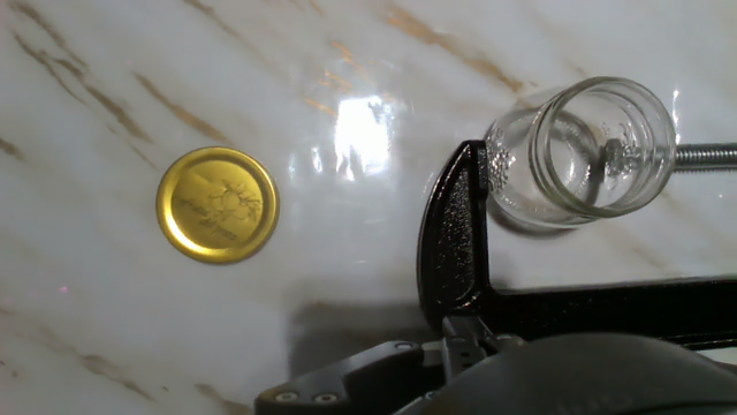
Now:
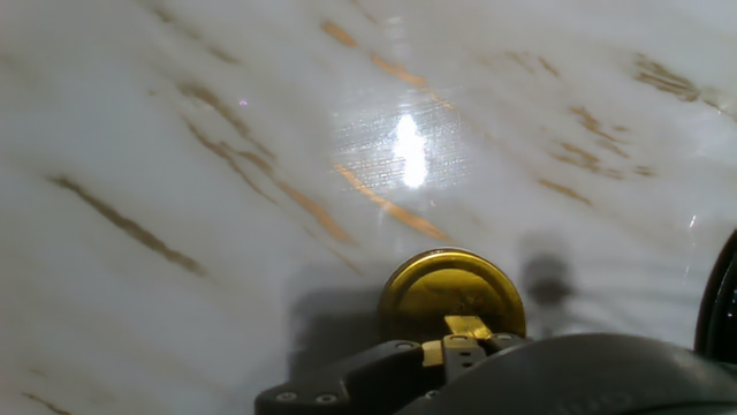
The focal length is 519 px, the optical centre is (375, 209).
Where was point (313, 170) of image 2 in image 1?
[118, 77]
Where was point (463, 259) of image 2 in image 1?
[232, 154]
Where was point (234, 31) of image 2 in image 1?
out of view
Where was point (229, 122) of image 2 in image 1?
[49, 34]
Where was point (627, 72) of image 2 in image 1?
[379, 17]
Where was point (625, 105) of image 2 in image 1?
[377, 43]
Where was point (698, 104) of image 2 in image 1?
[434, 47]
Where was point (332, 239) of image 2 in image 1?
[130, 134]
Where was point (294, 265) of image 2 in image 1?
[97, 154]
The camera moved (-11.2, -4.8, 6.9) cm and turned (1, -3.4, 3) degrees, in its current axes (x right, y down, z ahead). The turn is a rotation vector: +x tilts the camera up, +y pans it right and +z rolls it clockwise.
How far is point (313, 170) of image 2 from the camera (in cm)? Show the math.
Same point in image 1: (118, 77)
Lens distortion: small
With the camera's turn undone = (118, 77) rotated by (-1, 3.4, -3) degrees = (150, 102)
Shift in x = 150 - 313 = -163 px
Pixels from centre = 150 - 375 = -225 px
Depth = (focal length · move right - pixels from centre · move ahead) / shift = (519 · (-11.2) - (-225) · 6.9) / (-163) = (-5812.8 - (-1552.5)) / (-163) = -4260.3 / (-163) = 26.1 cm
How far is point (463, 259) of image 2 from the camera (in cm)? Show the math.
Same point in image 1: (232, 154)
Lens distortion: small
With the camera's turn undone = (232, 154) rotated by (-1, 3.4, -3) degrees = (262, 171)
Shift in x = 262 - 463 = -201 px
Pixels from centre = 262 - 375 = -113 px
Depth = (focal length · move right - pixels from centre · move ahead) / shift = (519 · (-11.2) - (-113) · 6.9) / (-201) = (-5812.8 - (-779.7)) / (-201) = -5033.1 / (-201) = 25.0 cm
